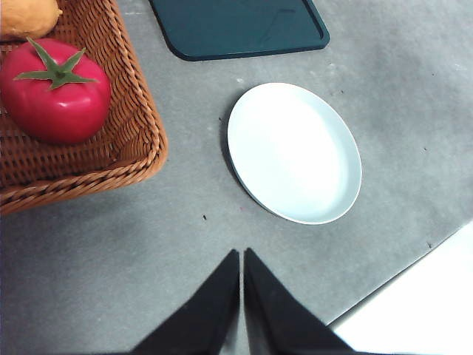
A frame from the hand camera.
**Would the glossy red tomato at (66, 114) survive a crop that discards the right half of the image?**
yes

**Want the brown wicker basket at (40, 173) farther from the image centre? Push it from which side, left or right?**
right

**After the wrist spins the camera 360 degrees about its viewing axis, where does the brown wicker basket at (40, 173) appear, right or left?**
left

